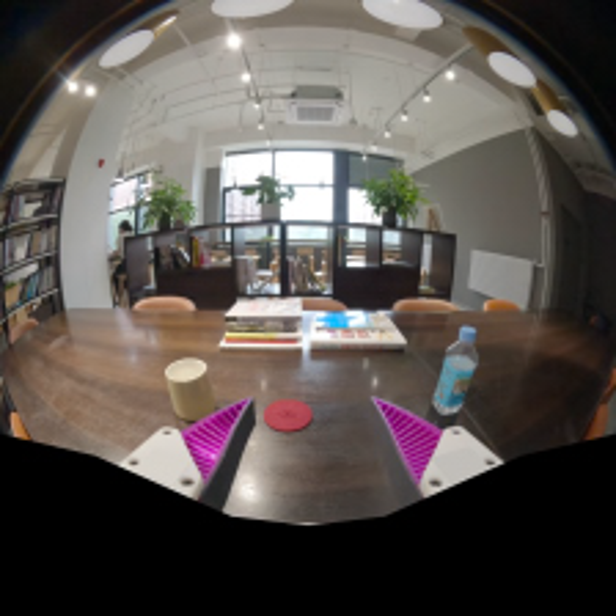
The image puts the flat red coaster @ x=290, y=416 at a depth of 0.4 m.
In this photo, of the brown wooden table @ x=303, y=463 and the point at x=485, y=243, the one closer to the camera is the brown wooden table @ x=303, y=463.
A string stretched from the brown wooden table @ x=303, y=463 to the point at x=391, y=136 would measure 7.0 m.
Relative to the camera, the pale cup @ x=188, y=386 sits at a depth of 0.3 m.
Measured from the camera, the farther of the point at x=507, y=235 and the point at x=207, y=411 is the point at x=507, y=235.
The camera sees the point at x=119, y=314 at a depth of 0.9 m.
